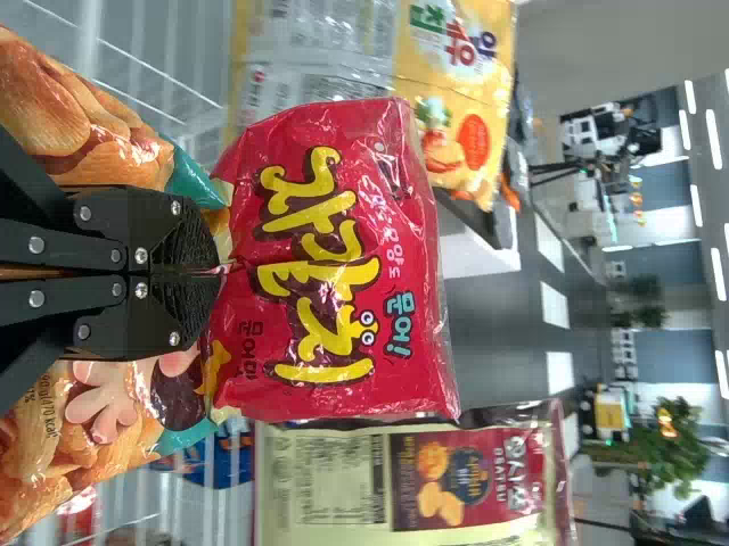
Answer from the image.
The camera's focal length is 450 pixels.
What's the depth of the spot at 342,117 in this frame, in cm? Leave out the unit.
20.2
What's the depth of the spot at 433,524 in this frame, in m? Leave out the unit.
0.304
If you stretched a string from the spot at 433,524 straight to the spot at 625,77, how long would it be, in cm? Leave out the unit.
226.8
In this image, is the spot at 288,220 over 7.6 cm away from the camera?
Yes.
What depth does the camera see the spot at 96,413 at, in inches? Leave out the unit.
5.6
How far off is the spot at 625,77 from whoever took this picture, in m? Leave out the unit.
1.991
